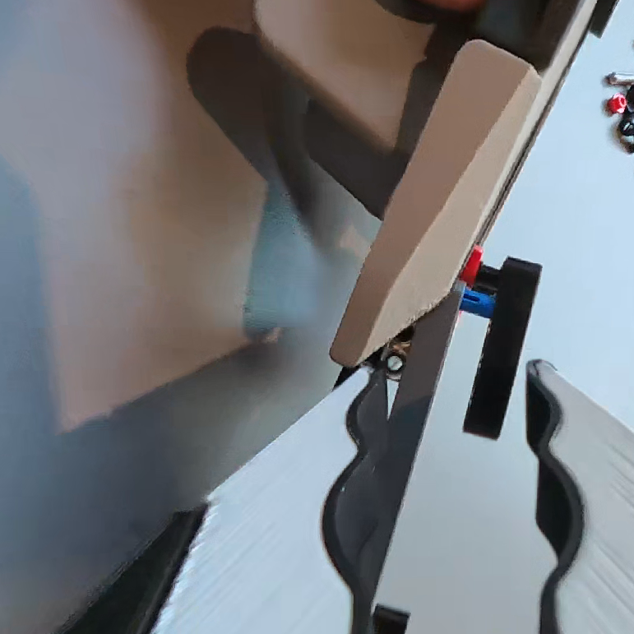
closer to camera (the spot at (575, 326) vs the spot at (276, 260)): the spot at (276, 260)
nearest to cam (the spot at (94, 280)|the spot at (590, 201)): the spot at (94, 280)
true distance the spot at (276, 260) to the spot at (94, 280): 4.7 centimetres
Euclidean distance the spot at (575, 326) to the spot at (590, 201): 5.4 centimetres
